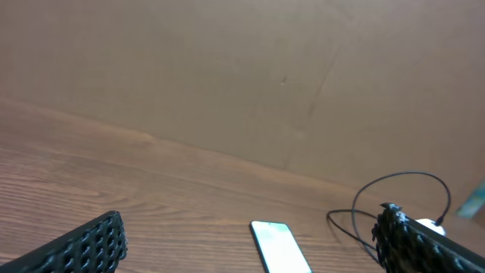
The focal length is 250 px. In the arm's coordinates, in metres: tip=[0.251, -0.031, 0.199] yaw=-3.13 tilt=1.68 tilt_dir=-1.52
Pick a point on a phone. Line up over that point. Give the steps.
Phone: pixel (283, 258)
Where the gripper would land: below the image
Error right in the image ≈ 0.142 m
Error up in the image ≈ 0.208 m
Image right, in the arm's axes = (cos(yaw), sin(yaw)) = (cos(-3.13), sin(-3.13)) = (-1.000, -0.012)
Image up, in the arm's axes = (-sin(yaw), cos(yaw)) = (0.012, -1.000)
Move = error right × image right + error up × image up = 0.142 × (-1.000, -0.012) + 0.208 × (0.012, -1.000) = (-0.140, -0.210) m
New position = tip + move = (0.251, -0.031) + (-0.140, -0.210) = (0.111, -0.241) m
Length of the move = √((-0.140)² + (-0.210)²) = 0.252 m
Lined up already (within 0.02 m)? 0.252 ≥ 0.02, so no
